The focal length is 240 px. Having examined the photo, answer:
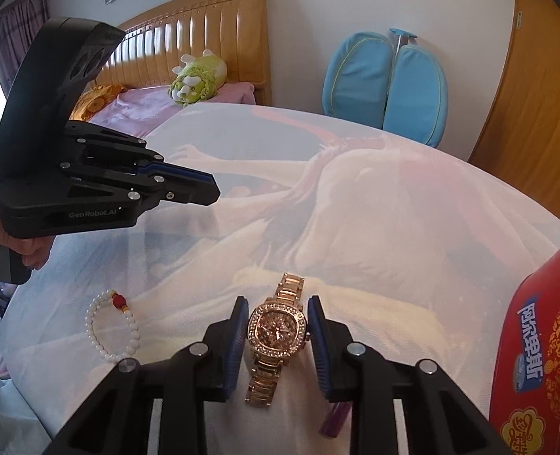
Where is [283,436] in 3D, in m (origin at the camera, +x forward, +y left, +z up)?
(0.098, -0.002, -0.116)

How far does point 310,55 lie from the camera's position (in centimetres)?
91.6

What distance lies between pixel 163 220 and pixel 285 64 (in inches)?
44.74

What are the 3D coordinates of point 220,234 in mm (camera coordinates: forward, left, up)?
(189, 47, -5)

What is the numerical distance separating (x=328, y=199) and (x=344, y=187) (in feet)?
0.079

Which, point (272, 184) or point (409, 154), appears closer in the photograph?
point (272, 184)

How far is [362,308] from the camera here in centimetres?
14.7

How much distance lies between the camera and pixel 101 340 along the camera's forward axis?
0.130m

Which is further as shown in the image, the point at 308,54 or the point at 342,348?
the point at 308,54

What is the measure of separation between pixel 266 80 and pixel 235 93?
224 mm

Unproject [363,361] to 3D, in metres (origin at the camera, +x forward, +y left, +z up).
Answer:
(0.066, -0.027, -0.043)

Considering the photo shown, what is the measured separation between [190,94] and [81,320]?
0.955 metres

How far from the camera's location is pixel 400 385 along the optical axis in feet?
0.191

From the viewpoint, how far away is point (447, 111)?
1.862 ft

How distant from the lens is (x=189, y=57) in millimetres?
816

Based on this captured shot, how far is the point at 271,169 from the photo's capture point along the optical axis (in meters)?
0.238

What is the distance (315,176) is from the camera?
9.02 inches

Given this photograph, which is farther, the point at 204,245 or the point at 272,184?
the point at 272,184

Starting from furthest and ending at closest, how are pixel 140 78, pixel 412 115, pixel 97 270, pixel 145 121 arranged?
pixel 140 78 > pixel 145 121 > pixel 412 115 > pixel 97 270

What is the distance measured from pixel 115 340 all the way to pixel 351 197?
8.92 inches

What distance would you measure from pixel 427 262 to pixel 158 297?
20.7 cm

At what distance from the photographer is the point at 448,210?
0.657 feet

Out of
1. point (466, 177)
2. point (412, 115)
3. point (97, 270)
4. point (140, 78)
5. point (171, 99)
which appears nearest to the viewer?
point (97, 270)
